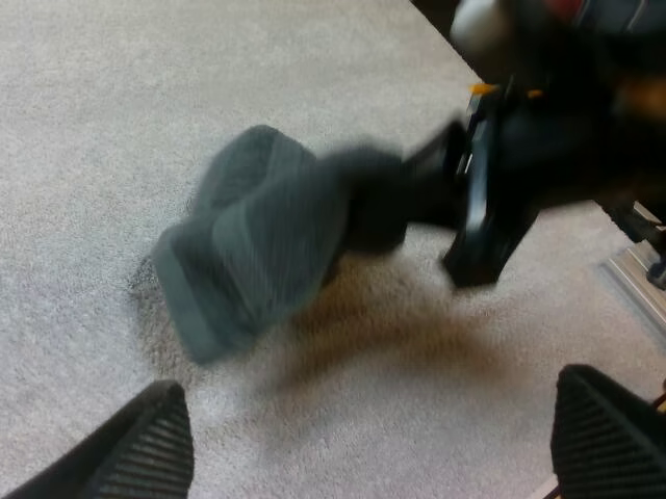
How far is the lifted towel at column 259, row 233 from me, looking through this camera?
From where the picture was taken, the lifted towel at column 259, row 233 is about 31.1 centimetres away.

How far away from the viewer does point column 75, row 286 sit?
Point column 75, row 286 is at a depth of 40.9 centimetres.

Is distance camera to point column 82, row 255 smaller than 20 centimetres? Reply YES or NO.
NO

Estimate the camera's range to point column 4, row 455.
The distance between the lens and point column 4, row 455 is 33.4 centimetres.

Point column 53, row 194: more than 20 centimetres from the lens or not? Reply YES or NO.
YES

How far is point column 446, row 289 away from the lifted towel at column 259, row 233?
The estimated distance from the lifted towel at column 259, row 233 to point column 446, row 289 is 26.3 centimetres.

